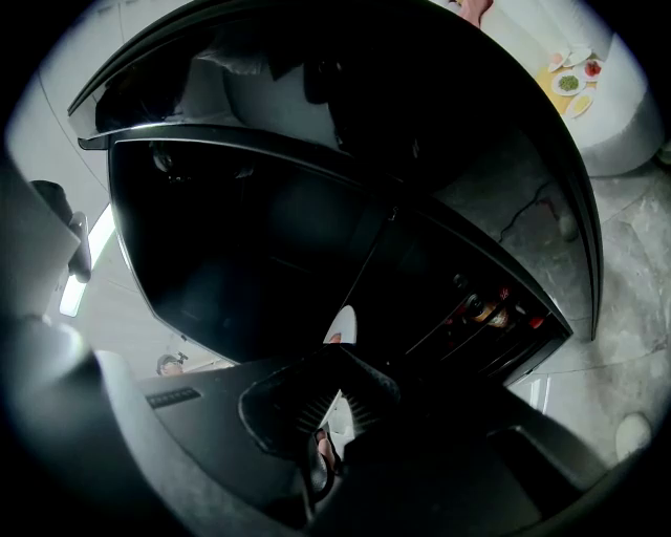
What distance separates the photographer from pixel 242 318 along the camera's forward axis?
0.965ft

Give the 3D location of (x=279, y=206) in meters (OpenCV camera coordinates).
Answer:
(-0.150, -0.153, 0.373)

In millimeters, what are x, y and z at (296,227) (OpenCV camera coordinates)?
(-110, -102, 399)

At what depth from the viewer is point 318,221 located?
0.387 metres

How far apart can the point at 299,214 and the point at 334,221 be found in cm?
9.2

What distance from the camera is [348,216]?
0.373 m

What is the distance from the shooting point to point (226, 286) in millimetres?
327

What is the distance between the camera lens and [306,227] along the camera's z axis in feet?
1.301

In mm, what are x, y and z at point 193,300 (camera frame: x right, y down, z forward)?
(-302, 71, 259)

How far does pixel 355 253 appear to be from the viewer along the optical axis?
0.417 m

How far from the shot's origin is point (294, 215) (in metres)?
0.383

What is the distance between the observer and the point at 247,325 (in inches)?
11.36

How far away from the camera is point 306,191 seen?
0.351 meters
